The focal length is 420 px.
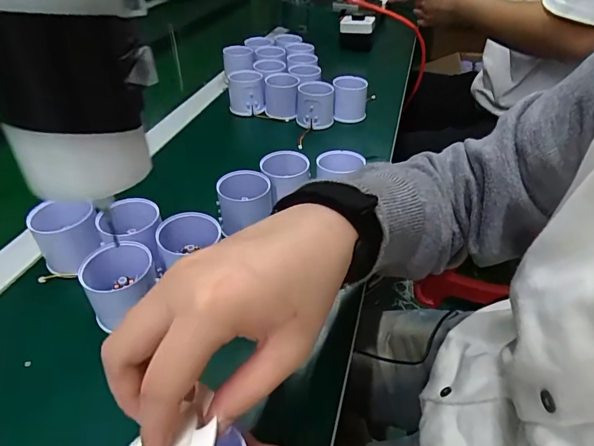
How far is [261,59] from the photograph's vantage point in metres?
0.69

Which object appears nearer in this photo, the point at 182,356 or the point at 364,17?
the point at 182,356

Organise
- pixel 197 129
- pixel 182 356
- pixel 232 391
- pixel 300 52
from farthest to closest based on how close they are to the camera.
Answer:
pixel 300 52 > pixel 197 129 > pixel 232 391 > pixel 182 356

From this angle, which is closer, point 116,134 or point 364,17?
point 116,134

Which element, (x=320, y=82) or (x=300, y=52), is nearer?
(x=320, y=82)

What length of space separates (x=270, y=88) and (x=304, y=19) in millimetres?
449

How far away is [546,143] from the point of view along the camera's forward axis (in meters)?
0.26

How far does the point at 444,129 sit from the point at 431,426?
2.364ft

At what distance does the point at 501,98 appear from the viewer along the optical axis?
880 millimetres

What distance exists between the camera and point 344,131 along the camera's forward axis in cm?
62.3

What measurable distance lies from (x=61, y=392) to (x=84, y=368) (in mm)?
21

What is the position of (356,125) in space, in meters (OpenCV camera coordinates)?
(0.091, -0.148, 0.633)

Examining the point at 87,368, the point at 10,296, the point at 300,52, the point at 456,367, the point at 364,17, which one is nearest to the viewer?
the point at 87,368

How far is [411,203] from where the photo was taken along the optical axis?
288 millimetres

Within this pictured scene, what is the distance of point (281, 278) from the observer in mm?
178

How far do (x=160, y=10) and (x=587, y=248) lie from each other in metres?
1.16

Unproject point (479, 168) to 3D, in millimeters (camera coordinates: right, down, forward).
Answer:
(132, -40, 295)

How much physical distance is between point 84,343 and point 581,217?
0.36m

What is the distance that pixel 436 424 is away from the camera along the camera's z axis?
40.3 centimetres

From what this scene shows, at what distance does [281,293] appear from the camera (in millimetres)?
178

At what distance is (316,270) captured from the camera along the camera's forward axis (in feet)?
0.62

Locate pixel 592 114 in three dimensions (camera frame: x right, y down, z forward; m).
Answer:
(0.167, -0.061, 0.228)

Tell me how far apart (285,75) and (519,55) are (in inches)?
21.22
